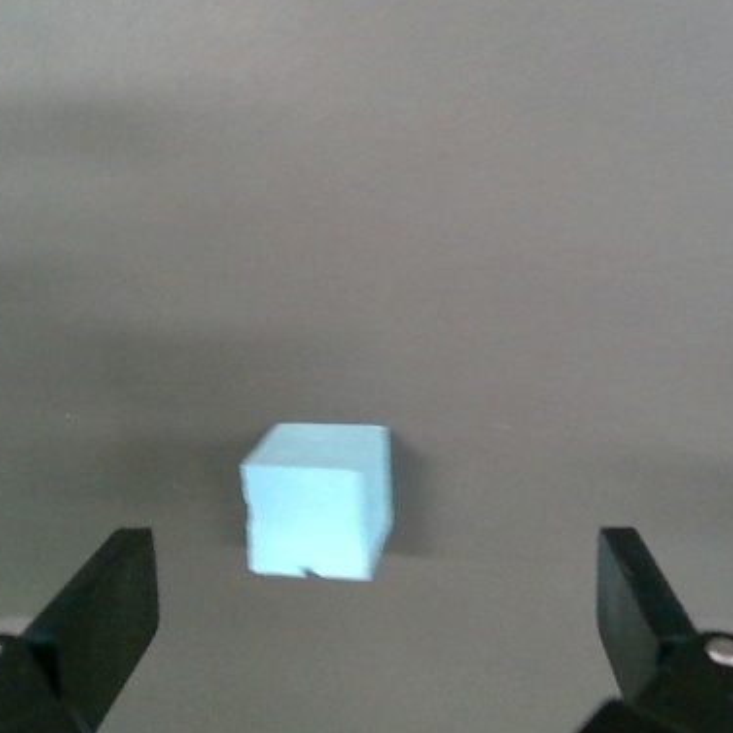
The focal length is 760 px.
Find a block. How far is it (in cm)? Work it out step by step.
Pixel: (317, 485)
Edge pixels: (316, 424), (316, 574)
Apparent span = 574 - 424 = 150 px
Real span ≈ 7.8 cm
Depth = focal length · real span / apparent span = 760 · 7.8 / 150 = 39.5 cm
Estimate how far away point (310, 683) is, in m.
0.46
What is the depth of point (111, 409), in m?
0.44
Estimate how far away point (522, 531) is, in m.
0.42
